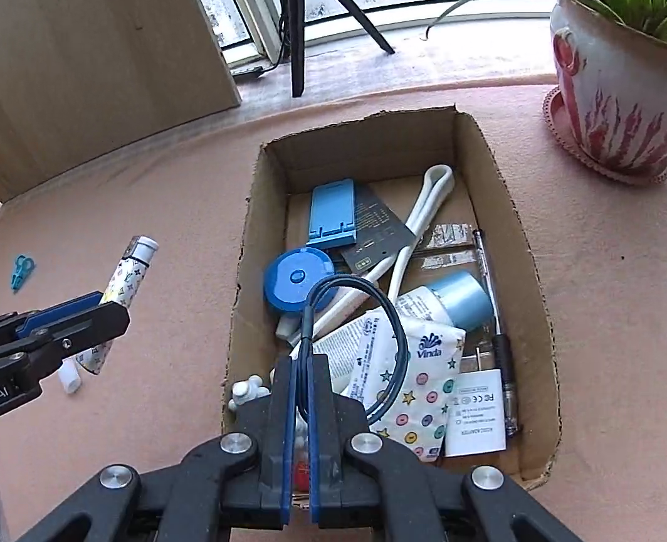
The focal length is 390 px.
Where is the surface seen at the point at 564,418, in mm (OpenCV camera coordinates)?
(148, 93, 201)

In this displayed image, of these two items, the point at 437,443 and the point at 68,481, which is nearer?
the point at 437,443

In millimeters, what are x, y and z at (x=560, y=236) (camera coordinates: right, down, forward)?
(178, -26, 266)

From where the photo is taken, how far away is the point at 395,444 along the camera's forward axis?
8.0 centimetres

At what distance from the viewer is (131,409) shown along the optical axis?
0.272m

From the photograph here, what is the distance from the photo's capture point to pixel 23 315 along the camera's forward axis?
158mm

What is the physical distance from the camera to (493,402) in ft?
0.629

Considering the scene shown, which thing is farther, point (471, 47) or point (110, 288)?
point (471, 47)

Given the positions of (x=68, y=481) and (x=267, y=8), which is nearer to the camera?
(x=68, y=481)

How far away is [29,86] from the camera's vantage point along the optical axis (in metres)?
0.395

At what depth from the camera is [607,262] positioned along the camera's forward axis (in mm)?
244

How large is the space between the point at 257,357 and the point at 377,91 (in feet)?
1.092

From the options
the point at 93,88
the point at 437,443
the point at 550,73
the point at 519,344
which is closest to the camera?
the point at 437,443

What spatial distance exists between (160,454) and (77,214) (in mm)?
358

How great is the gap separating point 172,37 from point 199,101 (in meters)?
0.097

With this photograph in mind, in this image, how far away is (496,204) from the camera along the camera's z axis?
0.783 ft

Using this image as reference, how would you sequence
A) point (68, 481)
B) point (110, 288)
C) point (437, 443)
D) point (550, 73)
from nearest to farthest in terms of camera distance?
point (110, 288)
point (437, 443)
point (68, 481)
point (550, 73)

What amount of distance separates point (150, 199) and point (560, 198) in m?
0.419

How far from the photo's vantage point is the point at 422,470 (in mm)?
71

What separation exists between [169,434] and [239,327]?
0.384 ft

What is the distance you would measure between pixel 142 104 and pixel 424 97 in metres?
0.367

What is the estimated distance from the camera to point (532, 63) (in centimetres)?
39.0

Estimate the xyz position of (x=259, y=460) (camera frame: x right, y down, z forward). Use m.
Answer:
(-0.015, 0.042, 0.077)
